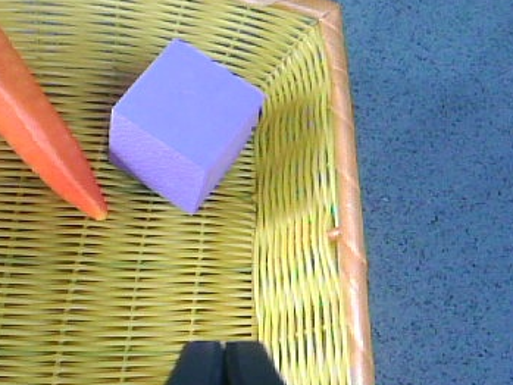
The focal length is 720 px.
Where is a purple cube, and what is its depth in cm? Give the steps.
Location: (184, 121)
Edges: (142, 181), (220, 65)
Apparent size = √((220 − 142)² + (181 − 65)²) = 140 px
True size ≈ 7.7 cm
Depth = focal length × true size / apparent size = 720 × 7.7 / 140 = 39.6 cm
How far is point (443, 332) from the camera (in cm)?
43.5
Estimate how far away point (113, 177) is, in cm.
41.6
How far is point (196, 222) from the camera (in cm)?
41.9
